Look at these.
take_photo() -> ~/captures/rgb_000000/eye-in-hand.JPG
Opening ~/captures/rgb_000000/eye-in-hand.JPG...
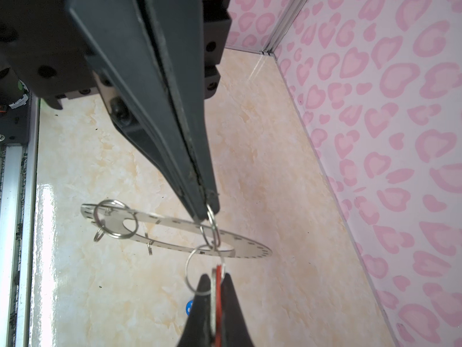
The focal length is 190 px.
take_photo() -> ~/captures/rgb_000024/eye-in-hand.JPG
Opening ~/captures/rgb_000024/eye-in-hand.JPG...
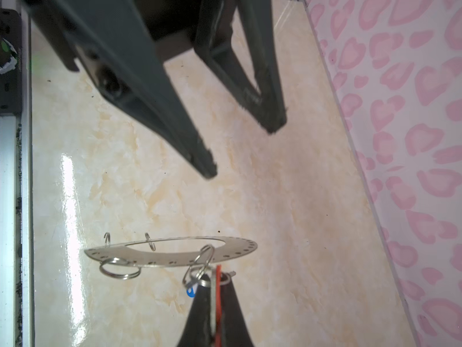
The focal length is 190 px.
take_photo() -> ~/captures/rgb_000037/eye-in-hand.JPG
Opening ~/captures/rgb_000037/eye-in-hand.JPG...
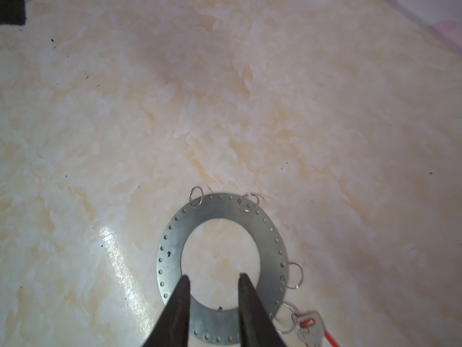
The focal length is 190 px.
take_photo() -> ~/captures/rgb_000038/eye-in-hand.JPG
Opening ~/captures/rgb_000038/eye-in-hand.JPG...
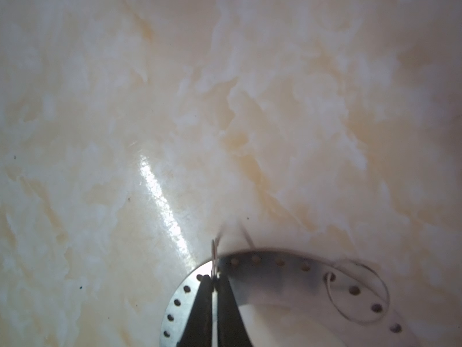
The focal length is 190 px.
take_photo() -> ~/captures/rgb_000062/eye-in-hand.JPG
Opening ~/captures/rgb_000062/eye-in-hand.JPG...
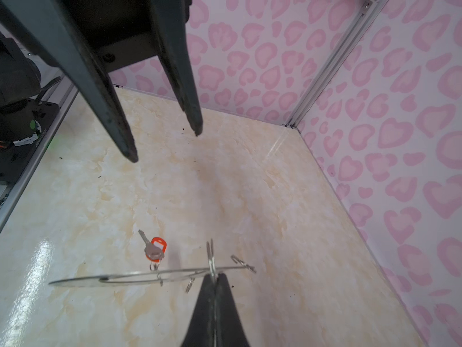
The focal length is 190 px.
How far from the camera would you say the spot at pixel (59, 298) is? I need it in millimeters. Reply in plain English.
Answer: From the lens, the spot at pixel (59, 298) is about 222 mm away.
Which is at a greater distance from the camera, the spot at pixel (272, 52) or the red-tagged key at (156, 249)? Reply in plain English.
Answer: From the camera's viewpoint, the farther of the spot at pixel (272, 52) and the red-tagged key at (156, 249) is the spot at pixel (272, 52).
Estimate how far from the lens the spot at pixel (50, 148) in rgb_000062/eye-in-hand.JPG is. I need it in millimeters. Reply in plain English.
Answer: The camera sees the spot at pixel (50, 148) in rgb_000062/eye-in-hand.JPG at a depth of 333 mm.
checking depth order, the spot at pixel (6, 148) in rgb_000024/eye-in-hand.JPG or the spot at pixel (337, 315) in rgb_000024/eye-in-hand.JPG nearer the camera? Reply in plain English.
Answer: Of the spot at pixel (6, 148) in rgb_000024/eye-in-hand.JPG and the spot at pixel (337, 315) in rgb_000024/eye-in-hand.JPG, nearest the camera position is the spot at pixel (6, 148) in rgb_000024/eye-in-hand.JPG.
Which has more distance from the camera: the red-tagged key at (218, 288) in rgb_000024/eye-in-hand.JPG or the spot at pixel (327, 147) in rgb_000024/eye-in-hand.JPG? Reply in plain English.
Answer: In terms of distance to the camera, between the spot at pixel (327, 147) in rgb_000024/eye-in-hand.JPG and the red-tagged key at (218, 288) in rgb_000024/eye-in-hand.JPG the larger belongs to the spot at pixel (327, 147) in rgb_000024/eye-in-hand.JPG.
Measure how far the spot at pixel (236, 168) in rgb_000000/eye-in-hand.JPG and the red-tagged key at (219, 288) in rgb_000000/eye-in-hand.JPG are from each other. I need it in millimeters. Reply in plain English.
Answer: As the crow flies, the spot at pixel (236, 168) in rgb_000000/eye-in-hand.JPG to the red-tagged key at (219, 288) in rgb_000000/eye-in-hand.JPG is 430 mm.
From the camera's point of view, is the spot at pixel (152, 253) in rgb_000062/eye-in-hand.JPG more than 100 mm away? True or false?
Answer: True
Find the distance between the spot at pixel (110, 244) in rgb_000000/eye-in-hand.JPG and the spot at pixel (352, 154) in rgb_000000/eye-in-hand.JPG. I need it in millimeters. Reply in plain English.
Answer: The spot at pixel (352, 154) in rgb_000000/eye-in-hand.JPG lies at a distance from the spot at pixel (110, 244) in rgb_000000/eye-in-hand.JPG of about 643 mm.
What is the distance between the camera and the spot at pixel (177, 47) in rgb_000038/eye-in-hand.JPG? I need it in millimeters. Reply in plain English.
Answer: The spot at pixel (177, 47) in rgb_000038/eye-in-hand.JPG has a depth from the camera of 104 mm.
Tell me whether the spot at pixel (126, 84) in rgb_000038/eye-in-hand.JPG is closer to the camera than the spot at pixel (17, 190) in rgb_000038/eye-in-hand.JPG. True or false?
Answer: True
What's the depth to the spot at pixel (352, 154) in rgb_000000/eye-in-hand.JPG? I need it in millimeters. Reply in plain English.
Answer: Relative to the camera, the spot at pixel (352, 154) in rgb_000000/eye-in-hand.JPG sits at a depth of 592 mm.
